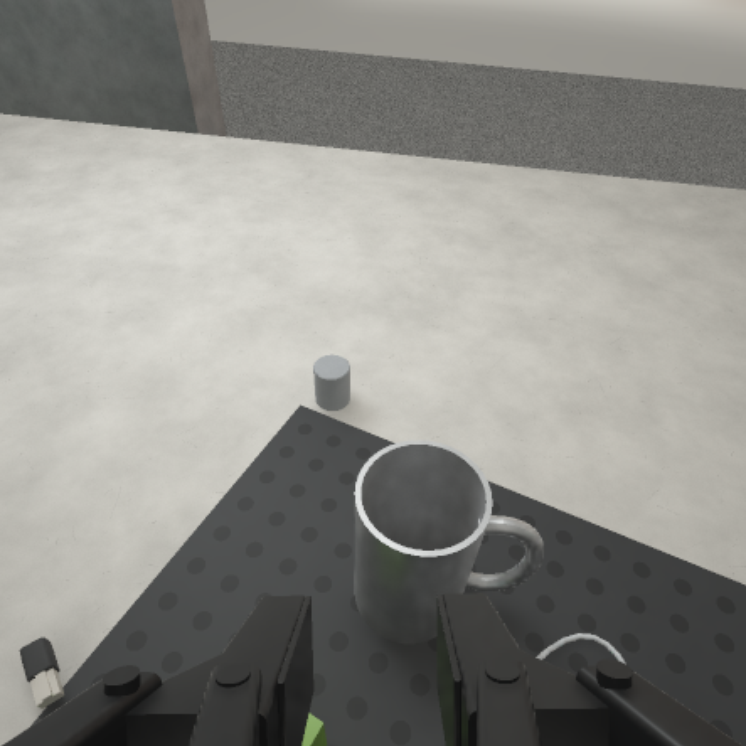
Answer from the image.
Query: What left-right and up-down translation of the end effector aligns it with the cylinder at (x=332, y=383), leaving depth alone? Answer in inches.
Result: 1.6 left / 1.3 up
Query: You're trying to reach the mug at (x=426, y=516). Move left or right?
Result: right
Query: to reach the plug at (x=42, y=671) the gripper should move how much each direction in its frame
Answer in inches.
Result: 7.3 left / 4.6 down / 7.0 forward
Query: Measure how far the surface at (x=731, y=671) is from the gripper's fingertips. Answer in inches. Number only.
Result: 12.7
